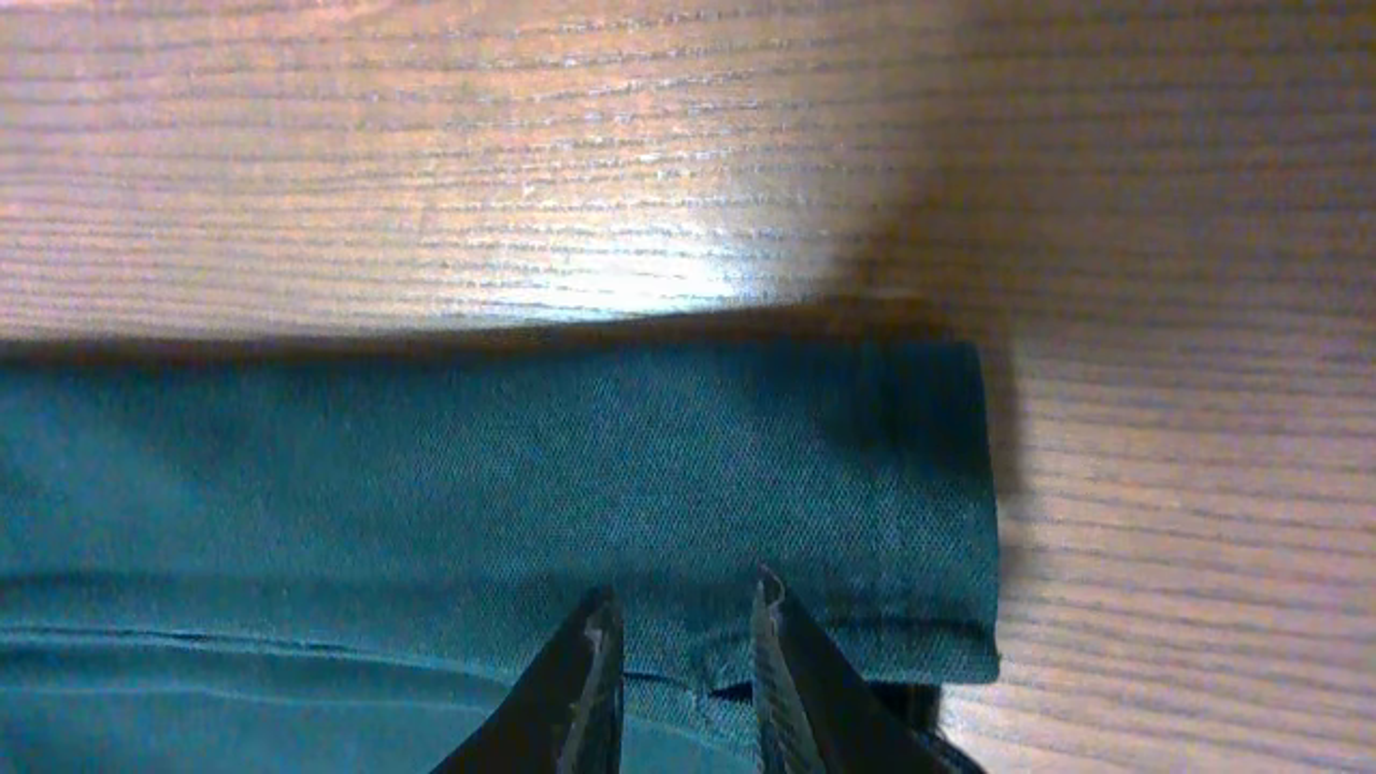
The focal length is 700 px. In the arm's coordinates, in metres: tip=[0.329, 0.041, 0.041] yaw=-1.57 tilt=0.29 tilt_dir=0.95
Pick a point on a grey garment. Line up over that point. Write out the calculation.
Grey garment: at (312, 536)
Going straight down, the gripper lands at: (729, 518)
Offset right in the image: about -0.095 m
Offset up in the image: about -0.017 m
Image right, in the arm's axes = (cos(yaw), sin(yaw)) = (cos(-1.57), sin(-1.57)) = (0.001, -1.000)
Image up, in the arm's axes = (-sin(yaw), cos(yaw)) = (1.000, 0.001)
Move = offset right * image right + offset up * image up = -0.095 * (0.001, -1.000) + (-0.017) * (1.000, 0.001) = (-0.017, 0.095) m
New position = tip + move = (0.329, 0.041) + (-0.017, 0.095) = (0.312, 0.136) m
Distance to move = sqrt((-0.017)^2 + 0.095^2) = 0.097 m
Lined up already (within 0.02 m)? 0.097 >= 0.02, so no
